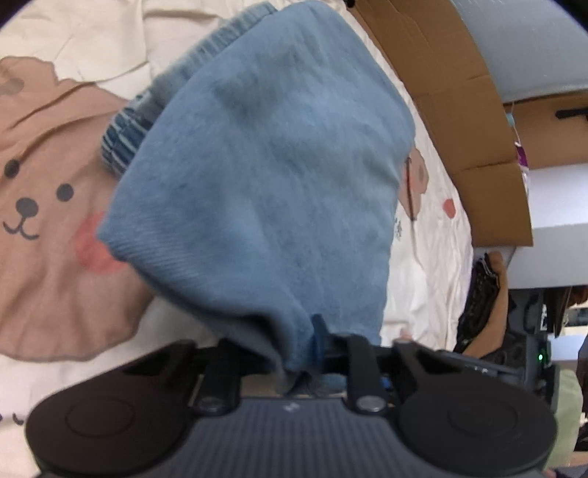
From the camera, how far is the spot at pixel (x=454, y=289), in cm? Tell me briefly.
The spot at pixel (x=454, y=289) has a depth from the camera of 48.8 cm.
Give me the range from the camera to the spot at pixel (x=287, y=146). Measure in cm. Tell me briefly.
The spot at pixel (x=287, y=146) sits 14.6 cm from the camera.
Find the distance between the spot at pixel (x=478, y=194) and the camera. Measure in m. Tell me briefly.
The range from the camera to the spot at pixel (x=478, y=194) is 0.533 m.
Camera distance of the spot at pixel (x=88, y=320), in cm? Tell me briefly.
The distance between the lens and the spot at pixel (x=88, y=320) is 11.6 cm.
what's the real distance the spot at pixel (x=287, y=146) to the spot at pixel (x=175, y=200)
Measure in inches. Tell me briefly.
Straight-line distance, the spot at pixel (x=287, y=146) to the spot at pixel (x=175, y=200): 3.2 in.
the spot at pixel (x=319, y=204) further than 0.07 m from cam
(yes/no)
yes
